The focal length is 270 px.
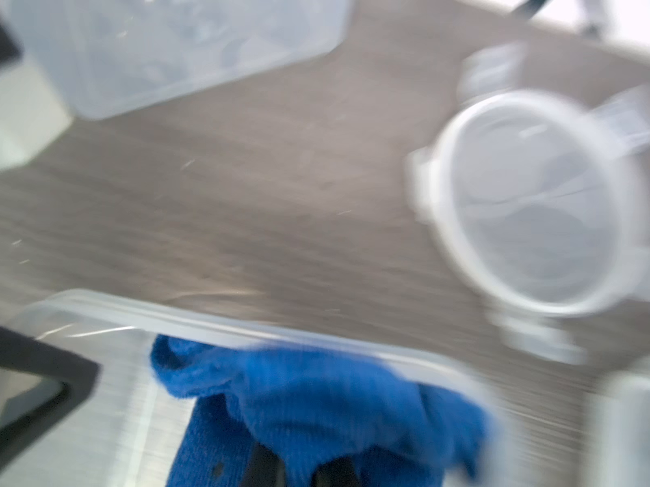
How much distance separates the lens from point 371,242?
18.3 centimetres

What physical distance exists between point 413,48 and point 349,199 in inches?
5.17

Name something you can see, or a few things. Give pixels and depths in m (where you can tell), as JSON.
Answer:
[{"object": "cloth", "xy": [334, 392]}, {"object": "round lid", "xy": [537, 201], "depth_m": 0.200}]

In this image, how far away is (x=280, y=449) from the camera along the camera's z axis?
6.6 cm

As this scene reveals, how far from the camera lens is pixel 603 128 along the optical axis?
8.53 inches

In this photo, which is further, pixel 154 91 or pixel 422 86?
pixel 422 86

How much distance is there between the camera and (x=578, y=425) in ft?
0.568

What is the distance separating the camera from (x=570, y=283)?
0.188m

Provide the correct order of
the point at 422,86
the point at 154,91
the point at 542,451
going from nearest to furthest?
the point at 542,451, the point at 154,91, the point at 422,86

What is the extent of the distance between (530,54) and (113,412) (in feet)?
1.243

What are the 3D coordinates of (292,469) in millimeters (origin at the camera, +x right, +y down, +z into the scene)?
(-8, 49, 63)

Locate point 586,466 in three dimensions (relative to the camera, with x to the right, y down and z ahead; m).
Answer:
(0.155, 0.124, 0.169)

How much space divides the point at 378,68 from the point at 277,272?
163 millimetres

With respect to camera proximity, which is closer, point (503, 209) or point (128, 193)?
point (128, 193)

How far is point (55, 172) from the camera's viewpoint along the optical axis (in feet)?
0.563

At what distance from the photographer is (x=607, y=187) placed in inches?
8.17

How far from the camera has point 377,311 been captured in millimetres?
175

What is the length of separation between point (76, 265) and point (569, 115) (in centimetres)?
35.9
